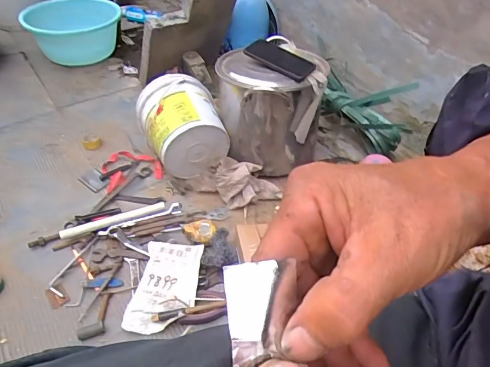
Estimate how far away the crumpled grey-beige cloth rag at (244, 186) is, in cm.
100.4
